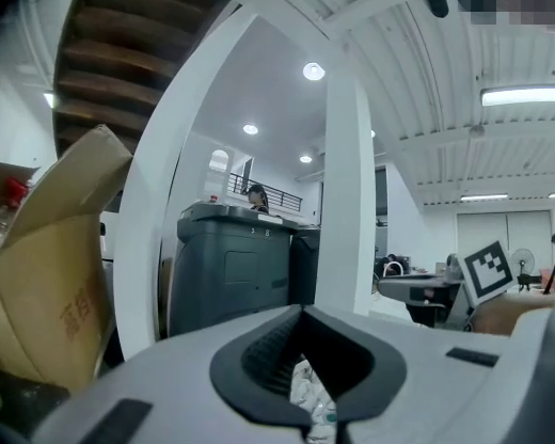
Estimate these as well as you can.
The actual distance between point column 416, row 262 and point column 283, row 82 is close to 6.8 meters.
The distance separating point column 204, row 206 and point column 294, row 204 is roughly 7.7 meters.
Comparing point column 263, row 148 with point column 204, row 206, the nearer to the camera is point column 204, row 206.
